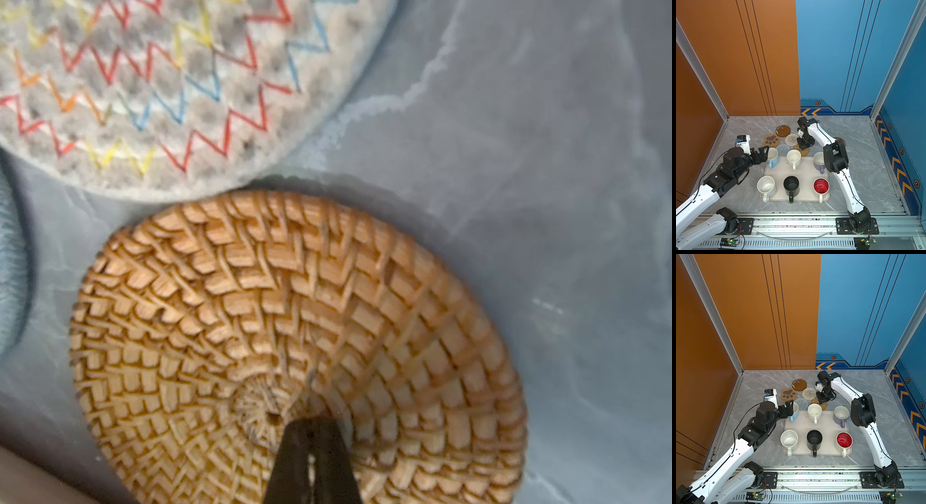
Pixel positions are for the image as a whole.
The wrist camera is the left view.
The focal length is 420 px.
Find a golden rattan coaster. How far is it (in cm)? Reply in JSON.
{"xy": [285, 306], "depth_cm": 8.7}
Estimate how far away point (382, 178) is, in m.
0.079
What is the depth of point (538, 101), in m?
0.069
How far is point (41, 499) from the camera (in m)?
0.119
